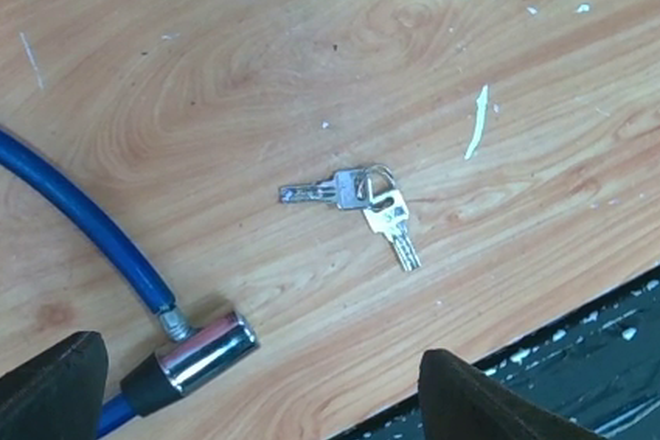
What is the distance between the camera and the small silver key @ x=340, y=192?
1: 297 millimeters 2: 175 millimeters 3: 103 millimeters
1
The small silver key @ x=340, y=192 right of the gripper?
1: No 2: Yes
2
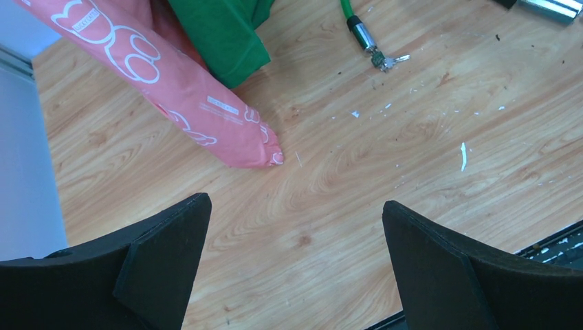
What is the distance between the camera and the pink garment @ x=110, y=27?
1: 195 millimeters 2: 65 millimeters 3: 336 millimeters 4: 113 millimeters
1
The pink garment right of the gripper?
1: Yes 2: No
2
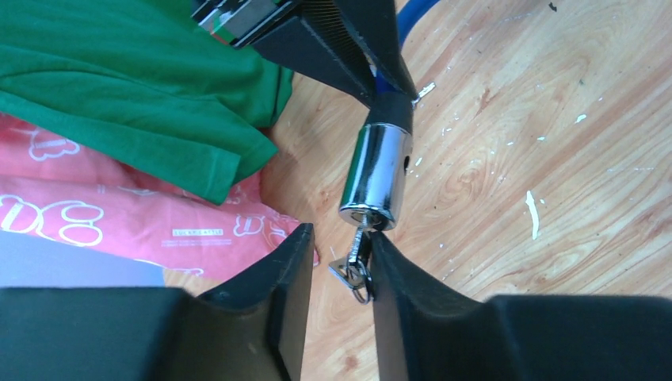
What is the distance between the camera and the pink garment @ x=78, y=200?
1: 263 millimeters 2: 444 millimeters
1
The pink garment right of the gripper?
1: Yes 2: No
2
